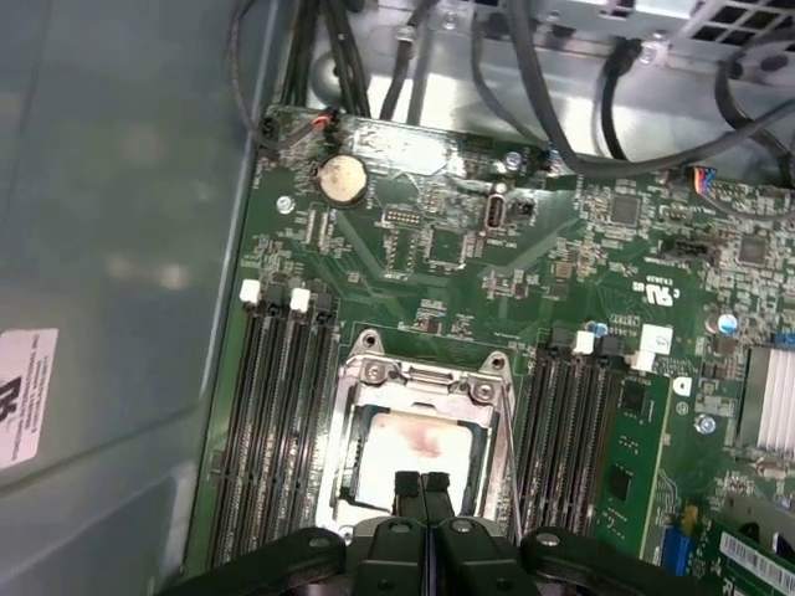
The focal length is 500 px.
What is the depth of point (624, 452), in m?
0.192
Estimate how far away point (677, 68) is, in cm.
22.9
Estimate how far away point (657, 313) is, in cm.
21.2
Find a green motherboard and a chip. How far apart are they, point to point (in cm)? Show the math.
Green motherboard: pixel (630, 303), depth ≈ 21.2 cm
Chip: pixel (625, 207), depth ≈ 21.3 cm
Offset across the image ≈ 4.2 cm
Depth offset = 21.3 - 21.2 = 0.1 cm
Distance = √(offset across the image² + depth offset²) = √(4.2² + 0.1²) = 4.2 cm
